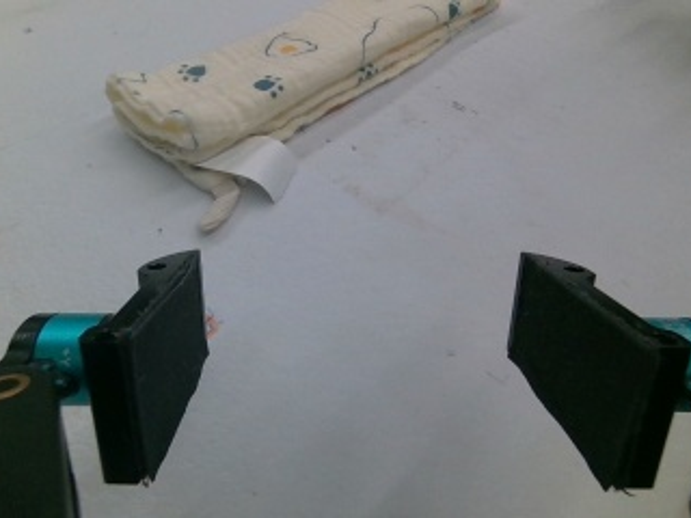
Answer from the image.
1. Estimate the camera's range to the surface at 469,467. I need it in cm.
About 14.6cm
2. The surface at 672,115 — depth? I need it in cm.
About 28.3cm
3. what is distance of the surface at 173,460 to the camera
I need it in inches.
About 5.4in
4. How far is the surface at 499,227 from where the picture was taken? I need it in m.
About 0.213m
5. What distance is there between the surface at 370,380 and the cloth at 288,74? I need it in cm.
About 15.4cm
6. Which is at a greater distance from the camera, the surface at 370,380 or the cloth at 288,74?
The cloth at 288,74
